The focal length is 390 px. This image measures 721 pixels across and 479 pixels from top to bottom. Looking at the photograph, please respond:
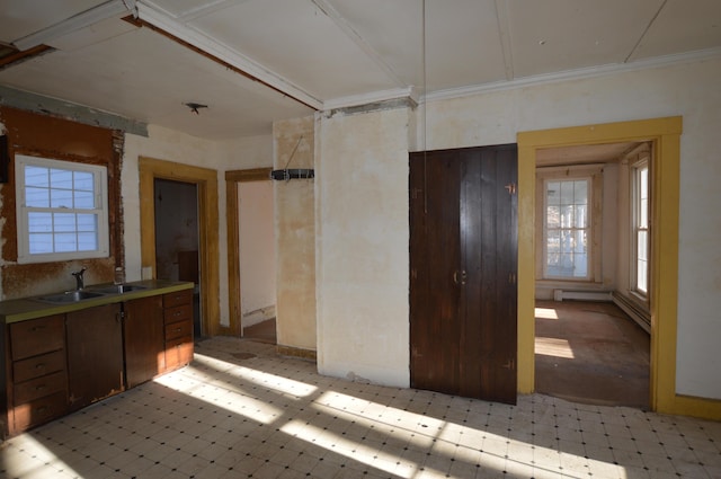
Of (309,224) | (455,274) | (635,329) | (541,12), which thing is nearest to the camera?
(541,12)

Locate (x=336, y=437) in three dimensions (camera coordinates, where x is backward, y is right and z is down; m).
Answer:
(-2.91, -0.18, 1.50)

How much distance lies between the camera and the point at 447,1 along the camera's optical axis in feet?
7.32

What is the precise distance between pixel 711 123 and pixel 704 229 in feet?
2.70

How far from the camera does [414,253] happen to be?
12.2ft

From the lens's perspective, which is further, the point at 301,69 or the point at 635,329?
the point at 635,329

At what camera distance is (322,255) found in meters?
4.11

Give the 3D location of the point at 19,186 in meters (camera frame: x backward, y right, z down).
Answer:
(-3.50, -3.09, -0.48)

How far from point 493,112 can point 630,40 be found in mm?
1097

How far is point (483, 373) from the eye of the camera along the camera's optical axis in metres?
3.48

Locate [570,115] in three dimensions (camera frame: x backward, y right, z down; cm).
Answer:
(-334, 182, -108)

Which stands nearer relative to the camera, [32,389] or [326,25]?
[326,25]

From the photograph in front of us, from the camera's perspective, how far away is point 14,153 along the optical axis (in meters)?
3.46

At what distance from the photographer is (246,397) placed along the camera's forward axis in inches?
142

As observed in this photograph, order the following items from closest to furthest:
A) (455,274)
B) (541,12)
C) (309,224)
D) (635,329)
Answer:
(541,12) < (455,274) < (309,224) < (635,329)

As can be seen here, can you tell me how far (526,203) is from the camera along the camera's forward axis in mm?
3422

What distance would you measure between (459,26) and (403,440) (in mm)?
2923

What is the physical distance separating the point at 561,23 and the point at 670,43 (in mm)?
1013

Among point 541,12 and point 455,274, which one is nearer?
point 541,12

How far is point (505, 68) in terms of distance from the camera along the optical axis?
3184 mm

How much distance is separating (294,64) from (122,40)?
1178 millimetres

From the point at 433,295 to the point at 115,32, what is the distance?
10.3 ft

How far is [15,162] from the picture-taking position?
11.4ft
